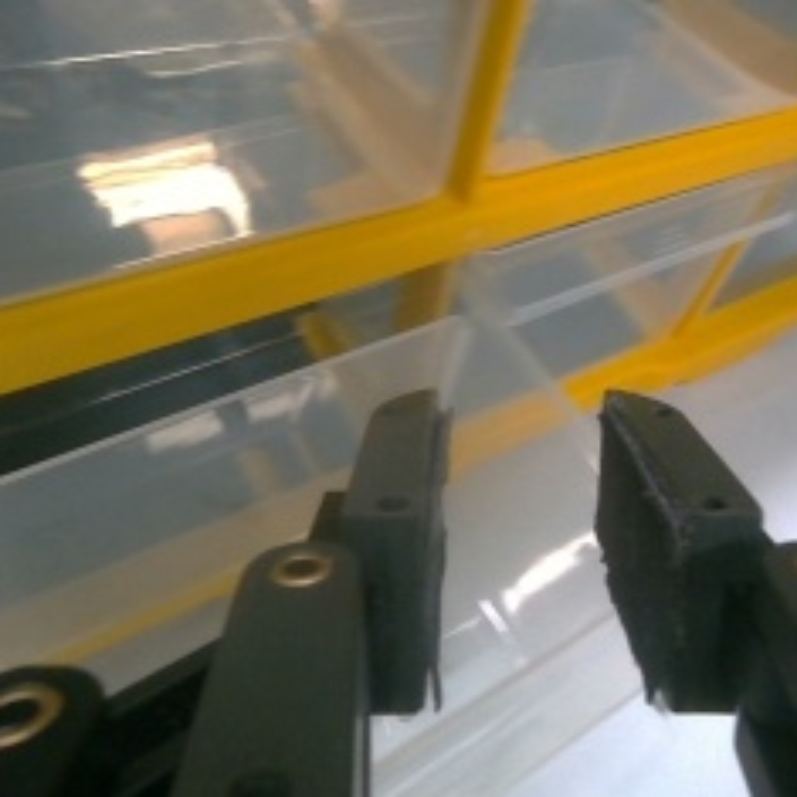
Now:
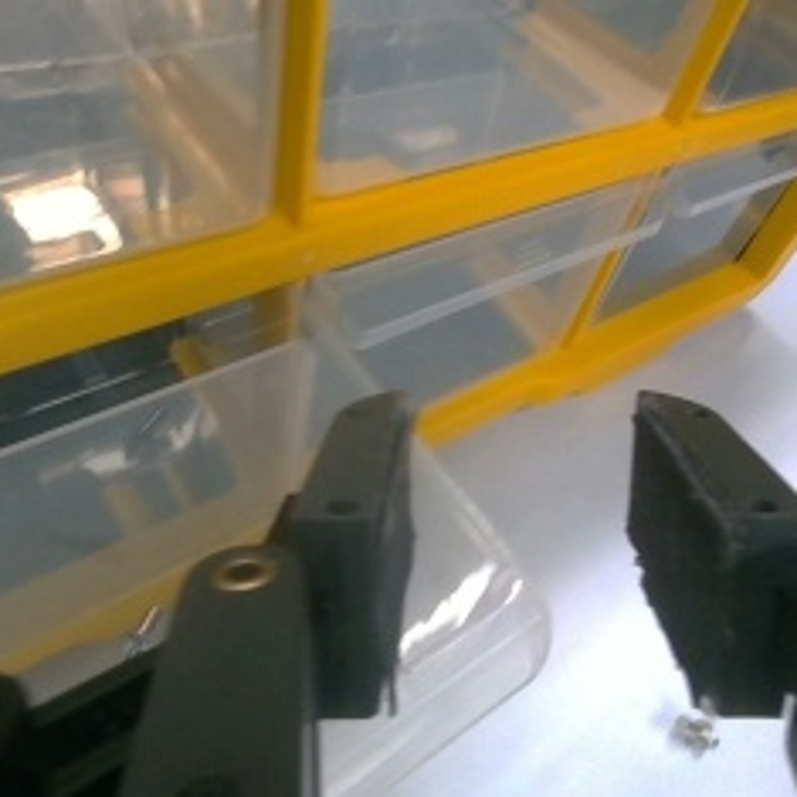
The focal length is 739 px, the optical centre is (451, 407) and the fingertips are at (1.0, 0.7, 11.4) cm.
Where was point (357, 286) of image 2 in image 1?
[513, 264]
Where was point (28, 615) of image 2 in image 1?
[169, 569]
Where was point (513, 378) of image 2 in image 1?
[626, 363]
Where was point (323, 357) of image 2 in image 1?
[478, 333]
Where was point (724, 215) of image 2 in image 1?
out of view
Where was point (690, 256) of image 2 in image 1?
out of view
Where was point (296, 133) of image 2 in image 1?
[481, 110]
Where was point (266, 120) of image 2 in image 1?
[451, 96]
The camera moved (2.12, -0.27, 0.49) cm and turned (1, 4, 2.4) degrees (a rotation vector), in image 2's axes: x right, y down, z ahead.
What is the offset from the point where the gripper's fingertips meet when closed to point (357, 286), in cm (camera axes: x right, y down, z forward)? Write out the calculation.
Match in image 1: (513, 264)
Lens distortion: small
Corrected for the turn = (513, 264) rotated by (-1, -4, -2.4) degrees = (455, 276)
Disparity in x = 455 - 357 = 98 px
Pixels from centre = 455 - 451 = 4 px
Depth = (focal length · move right - pixels from centre · move ahead) / disparity = (739 · 2.12 - 4 · 0.49) / 98 = (1566.68 - 1.96) / 98 = 1564.72 / 98 = 16.0 cm
Right of the camera = (x - centre x) · depth / focal length = (357 - 451) · 16.0 / 739 = -2.0 cm
Down from the camera = (y - centre y) · depth / focal length = (286 - 407) · 16.0 / 739 = -2.6 cm
Offset = (right, down, depth) - fingertips = (-2.0, -2.6, 16.0) - (1.0, 0.7, 11.4) = (-3.0, -3.3, 4.6) cm
Is that point where the fingertips would close? no
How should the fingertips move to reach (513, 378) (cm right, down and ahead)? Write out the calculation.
Match in image 1: (626, 363)
Lens distortion: small
Corrected for the turn = (626, 363) rotated by (-1, -4, -2.4) degrees = (571, 370)
Disparity in x = 571 - 513 = 58 px
Pixels from centre = 571 - 451 = 120 px
Depth = (focal length · move right - pixels from centre · move ahead) / disparity = (739 · 2.12 - 120 · 0.49) / 58 = (1566.68 - 58.8) / 58 = 1507.88 / 58 = 26.0 cm
Right of the camera = (x - centre x) · depth / focal length = (513 - 451) · 26.0 / 739 = 2.2 cm
Down from the camera = (y - centre y) · depth / focal length = (378 - 407) · 26.0 / 739 = -1.0 cm
Offset = (right, down, depth) - fingertips = (2.2, -1.0, 26.0) - (1.0, 0.7, 11.4) = (1.2, -1.7, 14.6) cm
Is that point where the fingertips would close? no
